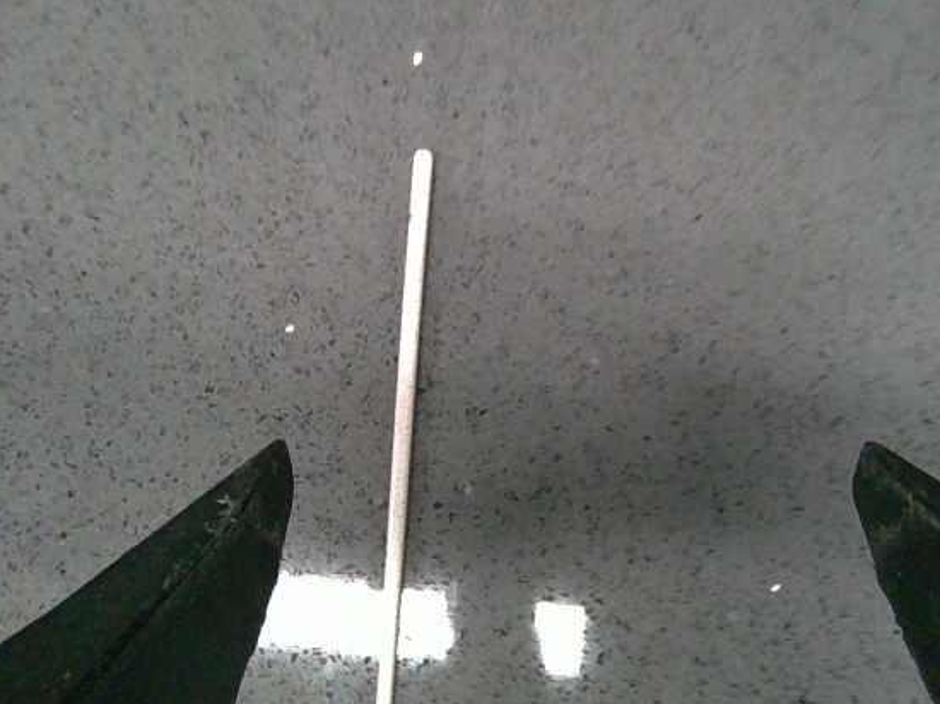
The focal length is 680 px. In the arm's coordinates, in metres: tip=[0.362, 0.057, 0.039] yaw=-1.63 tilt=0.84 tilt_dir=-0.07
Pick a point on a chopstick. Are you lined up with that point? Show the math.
Chopstick: at (404, 402)
Where the gripper would land if lowered vertically: (519, 498)
Gap right in the image ~ -0.040 m
Gap up in the image ~ 0.031 m
Image right, in the arm's axes = (cos(yaw), sin(yaw)) = (cos(-1.63), sin(-1.63)) = (-0.059, -0.998)
Image up, in the arm's axes = (-sin(yaw), cos(yaw)) = (0.998, -0.059)
Move = gap right * image right + gap up * image up = -0.040 * (-0.059, -0.998) + 0.031 * (0.998, -0.059) = (0.033, 0.038) m
Target = tip + move = (0.362, 0.057) + (0.033, 0.038) = (0.395, 0.095) m
Length of the move = sqrt(0.033**2 + 0.038**2) = 0.050 m
Lined up (within 0.02 m)? 0.050 >= 0.02, so no
